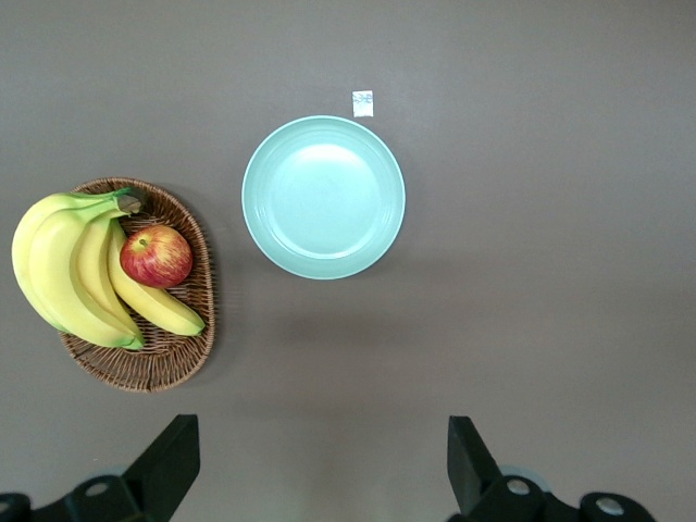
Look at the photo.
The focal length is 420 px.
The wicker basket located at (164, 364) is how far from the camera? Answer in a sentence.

The distance between the lens and the wicker basket located at (164, 364) is 56.5 cm.

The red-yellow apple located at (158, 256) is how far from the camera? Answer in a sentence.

The distance between the lens and the red-yellow apple located at (158, 256) is 47.4 cm.

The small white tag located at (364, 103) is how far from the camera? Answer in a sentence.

The distance between the lens and the small white tag located at (364, 103) is 51.0 cm.

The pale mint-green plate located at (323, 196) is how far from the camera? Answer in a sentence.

The distance between the lens and the pale mint-green plate located at (323, 196) is 52.7 cm.

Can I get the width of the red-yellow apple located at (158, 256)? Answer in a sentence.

Edge to edge, the red-yellow apple located at (158, 256) spans 7.8 cm.

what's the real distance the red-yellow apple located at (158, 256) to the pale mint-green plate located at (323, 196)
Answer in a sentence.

In the real scene, the red-yellow apple located at (158, 256) and the pale mint-green plate located at (323, 196) are separated by 20.5 cm, point to point.

